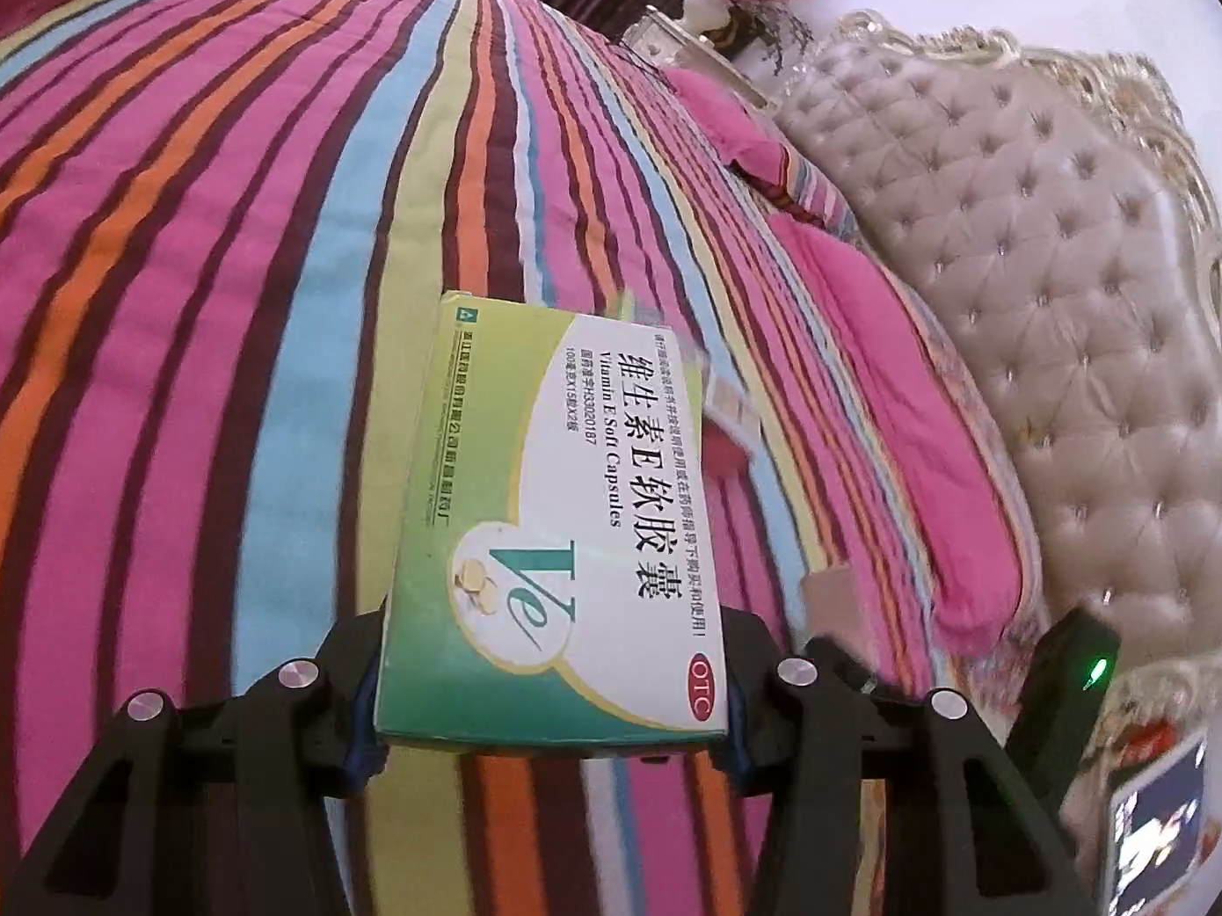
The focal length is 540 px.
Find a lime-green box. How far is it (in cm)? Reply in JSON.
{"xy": [554, 594], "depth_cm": 7.5}
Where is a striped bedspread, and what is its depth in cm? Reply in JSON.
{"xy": [153, 253], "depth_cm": 16.2}
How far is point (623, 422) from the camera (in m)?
0.093
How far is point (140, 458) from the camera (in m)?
0.132
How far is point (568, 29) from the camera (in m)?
0.871
